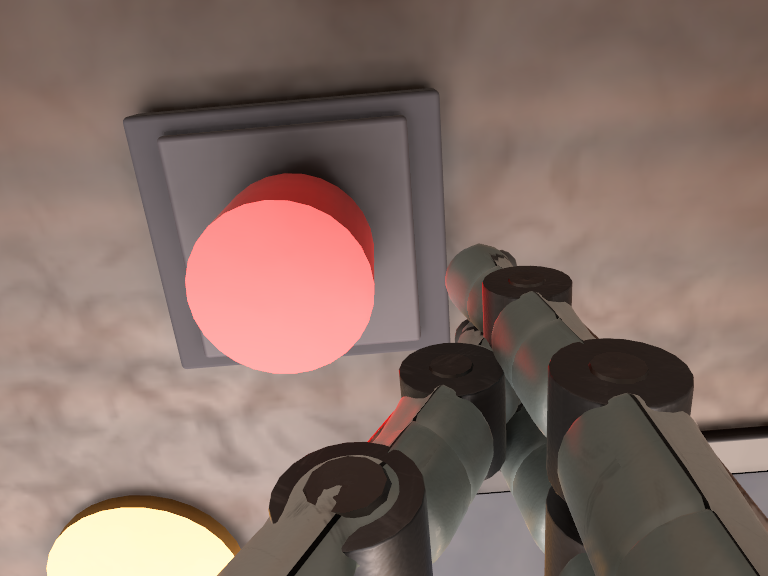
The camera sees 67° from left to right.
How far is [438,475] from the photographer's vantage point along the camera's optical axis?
0.080 metres

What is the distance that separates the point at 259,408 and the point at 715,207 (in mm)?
208

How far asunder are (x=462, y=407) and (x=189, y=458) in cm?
21.5

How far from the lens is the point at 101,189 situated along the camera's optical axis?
0.223 m

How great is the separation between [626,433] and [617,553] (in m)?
0.013

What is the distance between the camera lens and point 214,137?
19.9cm

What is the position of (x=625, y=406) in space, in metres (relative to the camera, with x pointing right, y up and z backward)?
(0.028, -0.014, -0.067)

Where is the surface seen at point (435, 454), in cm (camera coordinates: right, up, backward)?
(0.7, -2.3, -8.2)

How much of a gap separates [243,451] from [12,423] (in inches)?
4.06

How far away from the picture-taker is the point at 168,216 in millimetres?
214

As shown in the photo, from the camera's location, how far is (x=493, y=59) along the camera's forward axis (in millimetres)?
209

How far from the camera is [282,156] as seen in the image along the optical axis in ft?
0.661

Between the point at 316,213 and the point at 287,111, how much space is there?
5.5cm

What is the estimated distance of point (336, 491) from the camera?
73 mm

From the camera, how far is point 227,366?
0.831 ft

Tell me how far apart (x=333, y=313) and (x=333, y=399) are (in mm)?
94

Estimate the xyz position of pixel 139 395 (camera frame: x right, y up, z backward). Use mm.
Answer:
(-108, -47, -258)

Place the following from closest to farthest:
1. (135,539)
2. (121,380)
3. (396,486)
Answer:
1. (396,486)
2. (121,380)
3. (135,539)

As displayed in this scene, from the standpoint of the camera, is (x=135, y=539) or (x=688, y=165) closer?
(x=688, y=165)

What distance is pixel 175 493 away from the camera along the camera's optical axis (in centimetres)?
27.9

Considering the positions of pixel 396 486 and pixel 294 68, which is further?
pixel 294 68

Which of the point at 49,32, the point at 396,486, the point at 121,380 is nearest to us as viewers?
the point at 396,486

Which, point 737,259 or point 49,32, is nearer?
point 49,32
